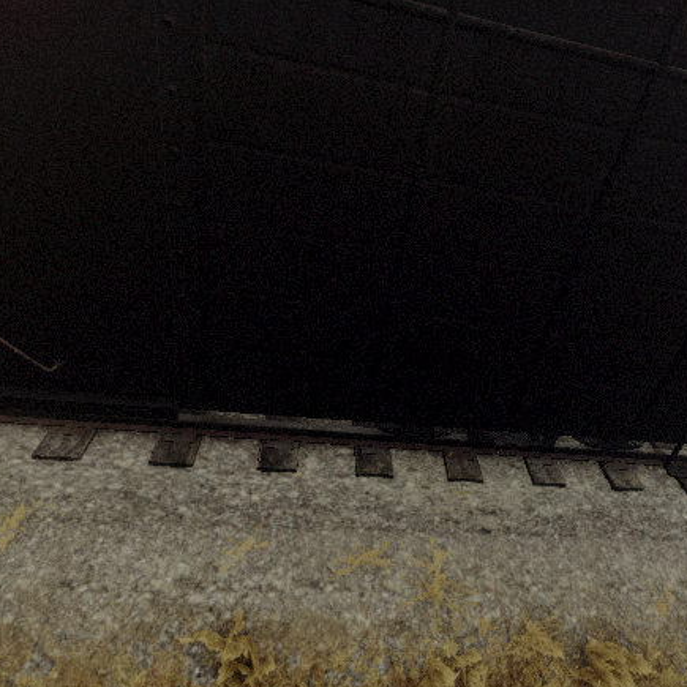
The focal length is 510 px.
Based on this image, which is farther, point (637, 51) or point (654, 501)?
point (654, 501)

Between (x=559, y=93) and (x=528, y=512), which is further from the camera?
(x=528, y=512)

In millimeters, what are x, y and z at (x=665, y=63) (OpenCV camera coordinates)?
(1948, -1676, 2844)

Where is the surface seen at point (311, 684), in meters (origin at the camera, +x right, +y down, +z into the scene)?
(-0.23, 2.80, 4.14)

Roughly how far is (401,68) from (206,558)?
13.9ft

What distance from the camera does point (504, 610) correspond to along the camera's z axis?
14.9 ft

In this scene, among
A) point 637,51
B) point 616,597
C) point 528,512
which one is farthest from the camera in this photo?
point 528,512

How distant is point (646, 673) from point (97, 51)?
6.21m

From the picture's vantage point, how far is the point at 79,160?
10.6ft

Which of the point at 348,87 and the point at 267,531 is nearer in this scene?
the point at 348,87

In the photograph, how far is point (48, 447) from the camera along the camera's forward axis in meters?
5.28

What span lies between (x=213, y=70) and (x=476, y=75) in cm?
150

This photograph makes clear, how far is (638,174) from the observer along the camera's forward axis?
3.25 m

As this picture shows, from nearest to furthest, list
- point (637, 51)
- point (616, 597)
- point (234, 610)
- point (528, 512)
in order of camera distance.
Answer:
point (637, 51) < point (234, 610) < point (616, 597) < point (528, 512)

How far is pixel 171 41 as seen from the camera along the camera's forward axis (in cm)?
290

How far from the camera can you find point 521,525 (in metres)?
5.25

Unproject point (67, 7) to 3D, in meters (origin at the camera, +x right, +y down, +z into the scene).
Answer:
(-1.37, -1.71, 2.80)

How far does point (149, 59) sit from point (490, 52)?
1.90 meters

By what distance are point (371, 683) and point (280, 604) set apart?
1.00 meters

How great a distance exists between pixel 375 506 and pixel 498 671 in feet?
6.05

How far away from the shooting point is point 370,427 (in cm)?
602

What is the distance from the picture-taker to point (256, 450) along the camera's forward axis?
5.59 m

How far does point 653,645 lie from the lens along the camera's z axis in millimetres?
4492
